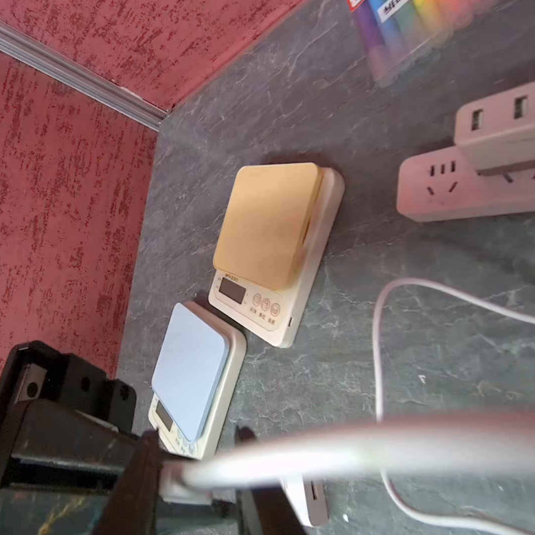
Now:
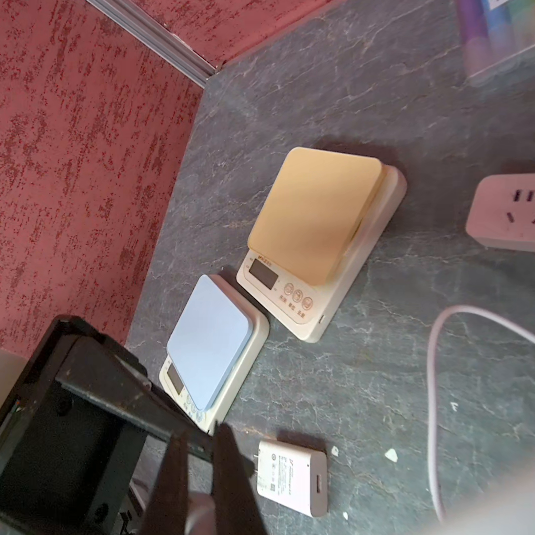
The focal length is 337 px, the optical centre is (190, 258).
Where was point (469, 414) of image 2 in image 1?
[436, 383]
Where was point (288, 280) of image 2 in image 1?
[255, 291]
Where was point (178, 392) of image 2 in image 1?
[168, 429]
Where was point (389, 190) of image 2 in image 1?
[328, 189]
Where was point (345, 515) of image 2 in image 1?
[346, 517]
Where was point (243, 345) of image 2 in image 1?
[222, 365]
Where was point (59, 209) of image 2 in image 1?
[30, 265]
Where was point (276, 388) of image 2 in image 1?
[262, 402]
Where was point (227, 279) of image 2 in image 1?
[200, 304]
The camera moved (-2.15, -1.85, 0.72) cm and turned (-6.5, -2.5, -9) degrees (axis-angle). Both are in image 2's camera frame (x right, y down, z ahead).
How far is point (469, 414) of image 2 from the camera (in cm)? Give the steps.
In image 1: (436, 383)
Lens distortion: small, but non-square pixels can throw off triangulation
Estimated depth ≈ 23.3 cm
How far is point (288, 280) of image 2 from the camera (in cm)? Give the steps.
In image 1: (255, 291)
Lens distortion: small
With the camera's turn undone = (255, 291) rotated by (6.5, 2.5, 9) degrees = (267, 264)
Disparity in x = 267 - 288 = -21 px
Pixels from centre = 267 - 190 = 77 px
Depth = (focal length · move right - pixels from centre · move ahead) / disparity = (337 · (-2.15) - 77 · 0.72) / (-21) = (-724.55 - 55.44) / (-21) = -779.99 / (-21) = 37.1 cm
